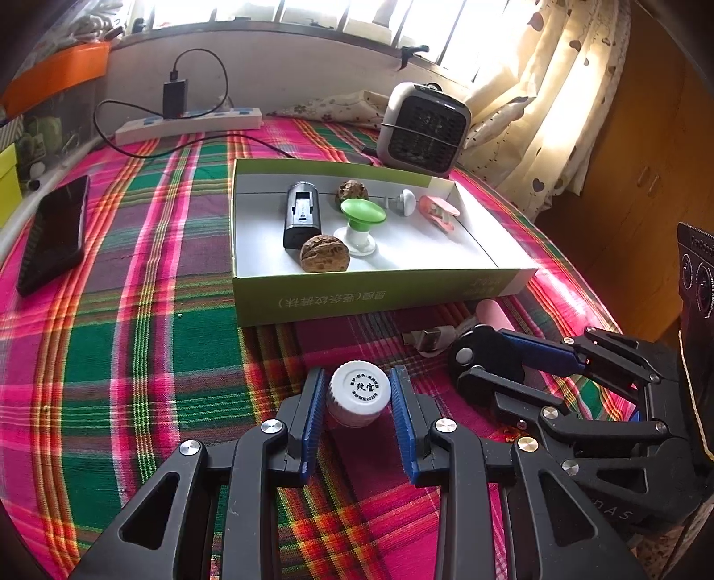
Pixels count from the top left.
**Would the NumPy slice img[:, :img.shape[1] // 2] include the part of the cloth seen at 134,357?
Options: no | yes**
yes

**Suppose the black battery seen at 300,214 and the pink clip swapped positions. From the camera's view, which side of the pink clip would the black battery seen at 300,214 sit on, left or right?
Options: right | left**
right

